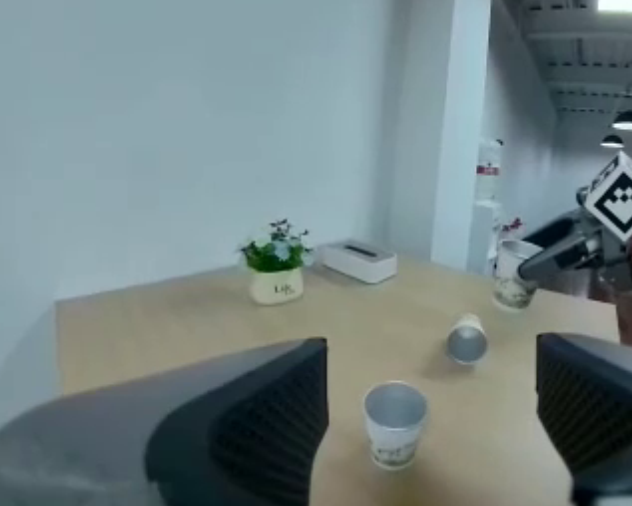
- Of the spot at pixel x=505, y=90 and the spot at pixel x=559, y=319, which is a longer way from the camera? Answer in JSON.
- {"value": "spot at pixel x=505, y=90"}
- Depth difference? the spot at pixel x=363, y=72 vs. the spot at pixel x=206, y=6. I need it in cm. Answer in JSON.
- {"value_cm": 39.9}
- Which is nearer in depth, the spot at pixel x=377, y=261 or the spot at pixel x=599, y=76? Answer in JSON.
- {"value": "spot at pixel x=377, y=261"}
